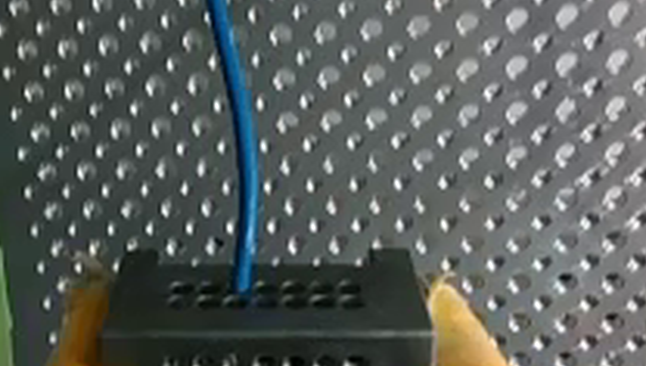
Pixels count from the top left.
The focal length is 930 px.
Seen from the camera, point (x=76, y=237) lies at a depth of forty-five centimetres.
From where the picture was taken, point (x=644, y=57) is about forty centimetres away.
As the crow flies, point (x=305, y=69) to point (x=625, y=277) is seventeen centimetres.
